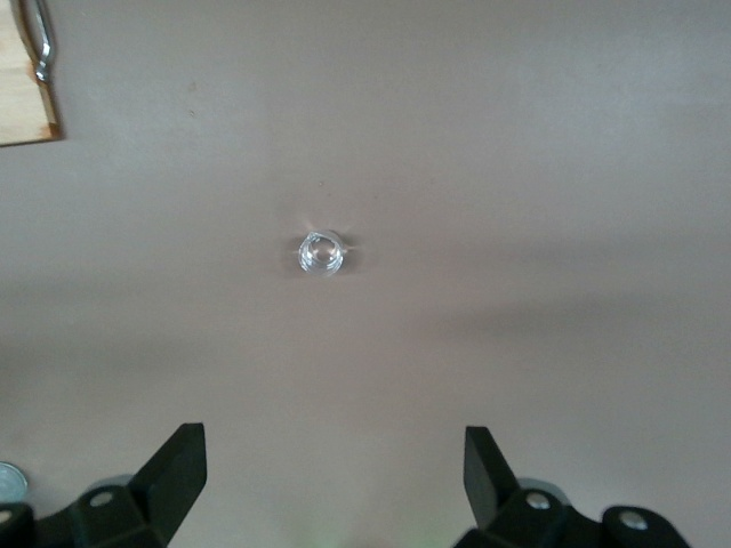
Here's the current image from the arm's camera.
What's the straight distance from the board at (25, 86) over to the surface at (155, 351)? Reply in plain English.
Answer: roughly 33.7 centimetres
Tell me if the board at (25, 86) is farther away than the surface at (155, 351). Write 1 for yes and 0 for no.
Answer: 0
Ranking the surface at (347, 453) and the surface at (470, 35) by distance from the camera, which comes out farther? Reply in plain English.
Answer: The surface at (347, 453).
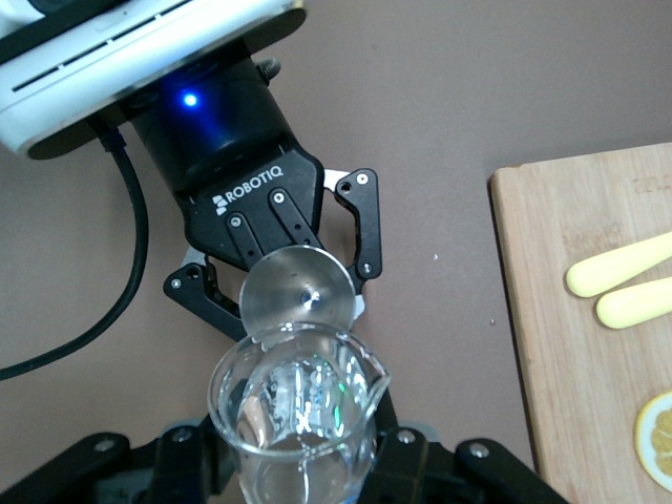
What's the straight distance from the cup at (297, 299) over to the surface at (389, 428)? Reply in plain English.
Answer: roughly 6.2 centimetres
Tell me if the surface at (105, 70) is farther away than the surface at (96, 466). Write 1 for yes and 0 for no.
Answer: 1
Ranking the cup at (297, 299) and the surface at (335, 104) by distance from the camera, which comes out farther? Reply in plain English.
Answer: The surface at (335, 104).
